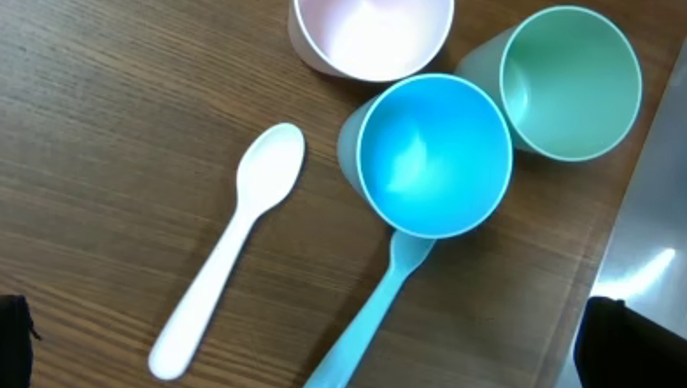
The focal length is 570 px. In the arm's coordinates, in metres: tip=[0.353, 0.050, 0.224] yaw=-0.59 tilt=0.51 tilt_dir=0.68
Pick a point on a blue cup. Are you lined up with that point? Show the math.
Blue cup: at (424, 146)
Going straight down, the gripper lands at: (238, 194)
Offset right in the image ~ 0.109 m
Offset up in the image ~ 0.028 m
Image right, in the arm's axes = (cos(yaw), sin(yaw)) = (cos(-0.59), sin(-0.59)) = (0.831, -0.556)
Image up, in the arm's axes = (-sin(yaw), cos(yaw)) = (0.556, 0.831)
Move = offset right * image right + offset up * image up = 0.109 * (0.831, -0.556) + 0.028 * (0.556, 0.831) = (0.106, -0.037) m
Target = tip + move = (0.353, 0.050) + (0.106, -0.037) = (0.459, 0.013) m
Distance to move = sqrt(0.106**2 + (-0.037)**2) = 0.112 m
Lined up (within 0.02 m)? 0.112 >= 0.02, so no
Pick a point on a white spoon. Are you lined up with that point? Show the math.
White spoon: at (269, 167)
Going straight down, the gripper lands at: (238, 194)
Offset right in the image ~ 0.017 m
Offset up in the image ~ 0.015 m
Image right, in the arm's axes = (cos(yaw), sin(yaw)) = (cos(-0.59), sin(-0.59)) = (0.831, -0.556)
Image up, in the arm's axes = (-sin(yaw), cos(yaw)) = (0.556, 0.831)
Move = offset right * image right + offset up * image up = 0.017 * (0.831, -0.556) + 0.015 * (0.556, 0.831) = (0.022, 0.003) m
Target = tip + move = (0.353, 0.050) + (0.022, 0.003) = (0.375, 0.053) m
Distance to move = sqrt(0.022**2 + 0.003**2) = 0.022 m
Lined up (within 0.02 m)? 0.022 >= 0.02, so no
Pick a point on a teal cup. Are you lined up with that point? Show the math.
Teal cup: at (558, 71)
Going straight down, the gripper lands at: (238, 194)
Offset right in the image ~ 0.185 m
Offset up in the image ~ 0.074 m
Image right, in the arm's axes = (cos(yaw), sin(yaw)) = (cos(-0.59), sin(-0.59)) = (0.831, -0.556)
Image up, in the arm's axes = (-sin(yaw), cos(yaw)) = (0.556, 0.831)
Move = offset right * image right + offset up * image up = 0.185 * (0.831, -0.556) + 0.074 * (0.556, 0.831) = (0.195, -0.041) m
Target = tip + move = (0.353, 0.050) + (0.195, -0.041) = (0.548, 0.009) m
Distance to move = sqrt(0.195**2 + (-0.041)**2) = 0.199 m
Lined up (within 0.02 m)? 0.199 >= 0.02, so no
